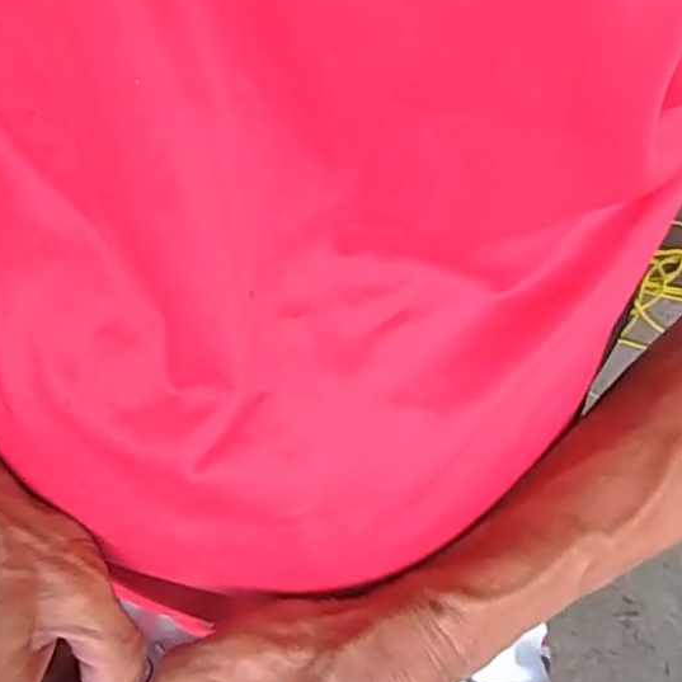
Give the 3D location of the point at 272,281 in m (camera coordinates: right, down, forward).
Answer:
(-0.022, -0.018, 0.229)

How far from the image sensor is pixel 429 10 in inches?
6.31

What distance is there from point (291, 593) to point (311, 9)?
0.209 meters

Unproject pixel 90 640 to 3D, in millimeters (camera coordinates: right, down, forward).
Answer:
(-90, 107, 266)

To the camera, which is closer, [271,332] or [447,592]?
[271,332]

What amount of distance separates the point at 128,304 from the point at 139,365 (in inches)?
0.76

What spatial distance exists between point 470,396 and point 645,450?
91 millimetres

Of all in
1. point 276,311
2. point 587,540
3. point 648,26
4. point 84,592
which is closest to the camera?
point 648,26

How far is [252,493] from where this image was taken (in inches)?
9.58

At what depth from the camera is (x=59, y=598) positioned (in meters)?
0.256

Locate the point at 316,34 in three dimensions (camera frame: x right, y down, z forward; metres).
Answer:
(-0.006, -0.069, 0.167)

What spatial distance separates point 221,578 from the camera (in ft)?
0.911

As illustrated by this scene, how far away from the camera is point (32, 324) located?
24.2 cm

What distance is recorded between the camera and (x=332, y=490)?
25.2cm

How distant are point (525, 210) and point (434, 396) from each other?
73 mm

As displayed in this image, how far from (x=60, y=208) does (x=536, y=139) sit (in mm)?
147

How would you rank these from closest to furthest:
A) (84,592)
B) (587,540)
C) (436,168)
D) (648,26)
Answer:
1. (648,26)
2. (436,168)
3. (84,592)
4. (587,540)

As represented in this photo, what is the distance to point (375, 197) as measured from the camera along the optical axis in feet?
0.675

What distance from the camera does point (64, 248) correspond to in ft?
0.779

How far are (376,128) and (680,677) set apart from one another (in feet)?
4.076

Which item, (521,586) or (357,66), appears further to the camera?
(521,586)

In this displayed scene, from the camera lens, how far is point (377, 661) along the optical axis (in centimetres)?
26.9
